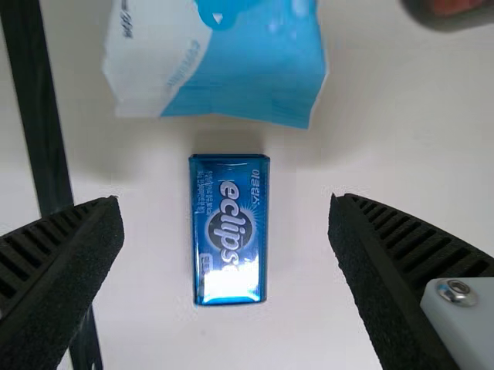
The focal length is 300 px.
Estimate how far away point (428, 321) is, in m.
0.060
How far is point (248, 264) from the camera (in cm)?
15.5
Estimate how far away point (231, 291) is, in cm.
15.7
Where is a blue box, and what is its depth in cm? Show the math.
Position in the image: (228, 184)
Endpoints: (229, 155), (229, 303)
Size in pixels = 303 − 155 = 148 px
Actual size ≈ 7.7 cm
Distance from the camera = focal length × actual size ÷ size in pixels = 300 × 7.7 ÷ 148 = 15.6 cm
